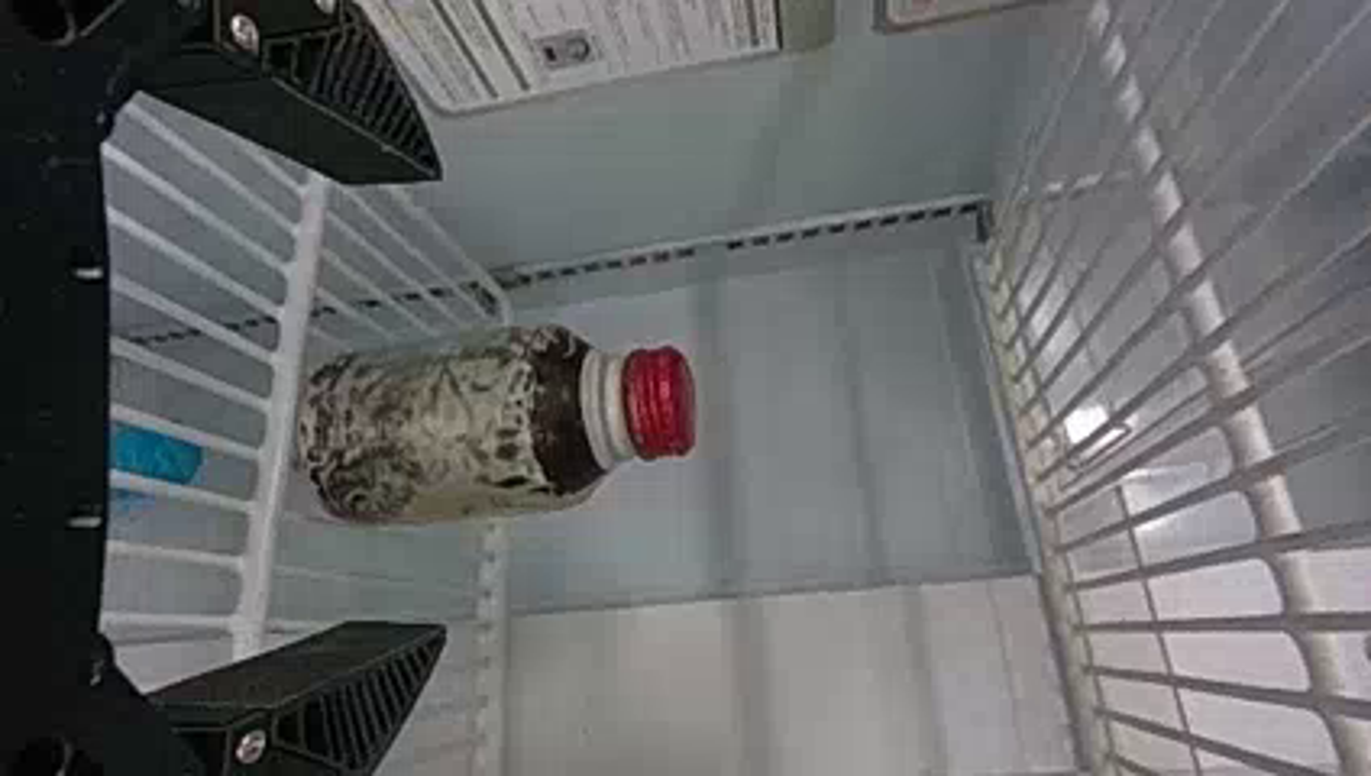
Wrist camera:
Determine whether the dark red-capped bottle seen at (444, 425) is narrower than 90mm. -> Yes
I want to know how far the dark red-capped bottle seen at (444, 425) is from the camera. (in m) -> 0.221m
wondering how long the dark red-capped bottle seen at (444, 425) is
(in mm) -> 130mm
